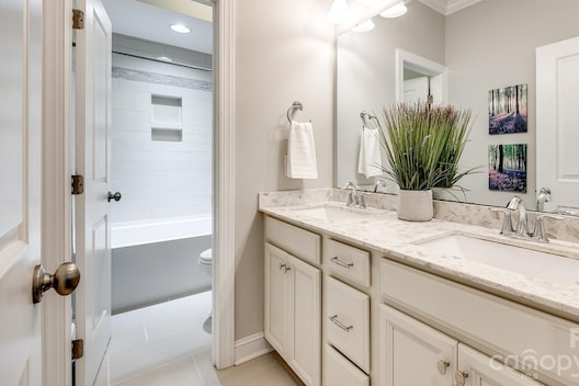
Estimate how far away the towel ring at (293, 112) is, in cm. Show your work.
Endpoints: (301, 103), (287, 119)
Physical span ≈ 13.4 cm
Apparent span = √((301 - 287)² + (119 - 103)²) = 21 px
Focal length ≈ 300 px
Depth = focal length × physical span / apparent span = 300 × 13.4 / 21 = 191.4 cm
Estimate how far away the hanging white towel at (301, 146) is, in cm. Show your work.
Endpoints: (304, 121), (303, 179)
Physical span ≈ 35.4 cm
Apparent span = √((304 - 303)² + (179 - 121)²) = 58 px
Depth = focal length × physical span / apparent span = 300 × 35.4 / 58 = 183.1 cm
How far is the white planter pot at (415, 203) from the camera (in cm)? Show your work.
Endpoints: (397, 206), (433, 206)
Physical span ≈ 16.8 cm
Apparent span = 433 - 397 = 36 px
Depth = focal length × physical span / apparent span = 300 × 16.8 / 36 = 140.0 cm
